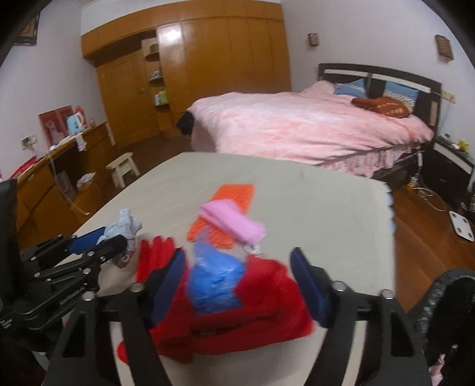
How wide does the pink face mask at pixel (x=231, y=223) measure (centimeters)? 3.4 cm.
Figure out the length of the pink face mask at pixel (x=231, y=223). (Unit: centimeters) 8.5 cm.
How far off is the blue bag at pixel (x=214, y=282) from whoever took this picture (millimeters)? 159 mm.
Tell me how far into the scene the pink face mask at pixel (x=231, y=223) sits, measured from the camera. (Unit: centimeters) 21.9 cm.
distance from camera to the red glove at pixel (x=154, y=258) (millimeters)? 210 mm.
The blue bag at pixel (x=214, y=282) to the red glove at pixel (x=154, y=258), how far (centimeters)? 10.0 cm.
